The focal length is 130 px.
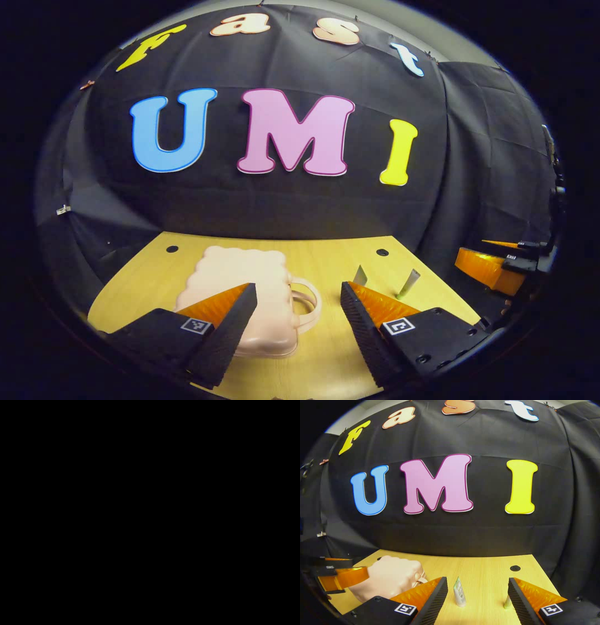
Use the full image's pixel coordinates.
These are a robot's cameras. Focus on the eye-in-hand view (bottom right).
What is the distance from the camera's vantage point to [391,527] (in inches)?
28.02

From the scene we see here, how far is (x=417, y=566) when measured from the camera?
1.438 ft

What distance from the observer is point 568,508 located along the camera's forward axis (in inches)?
19.59

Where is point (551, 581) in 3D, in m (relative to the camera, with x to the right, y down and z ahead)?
(0.691, 0.550, 0.547)

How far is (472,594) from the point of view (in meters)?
0.398

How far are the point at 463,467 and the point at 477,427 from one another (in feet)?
0.896

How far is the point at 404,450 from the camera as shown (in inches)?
22.34

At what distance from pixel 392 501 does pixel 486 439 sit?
0.601m

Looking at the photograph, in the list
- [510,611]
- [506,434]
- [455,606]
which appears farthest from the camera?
[506,434]

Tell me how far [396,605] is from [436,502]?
1.819 feet

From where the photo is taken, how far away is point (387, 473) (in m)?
0.606

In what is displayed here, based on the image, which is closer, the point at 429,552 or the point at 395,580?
the point at 395,580

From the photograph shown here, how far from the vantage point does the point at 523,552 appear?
0.618 metres

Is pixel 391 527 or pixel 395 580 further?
pixel 391 527

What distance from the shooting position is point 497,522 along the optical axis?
0.594m

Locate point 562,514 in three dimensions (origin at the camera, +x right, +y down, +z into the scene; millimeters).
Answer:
(625, -3, 513)

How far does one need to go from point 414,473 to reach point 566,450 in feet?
2.900

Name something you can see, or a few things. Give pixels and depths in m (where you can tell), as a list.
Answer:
- closed pink suitcase (387,577): 0.346 m
- wooden table (475,624)
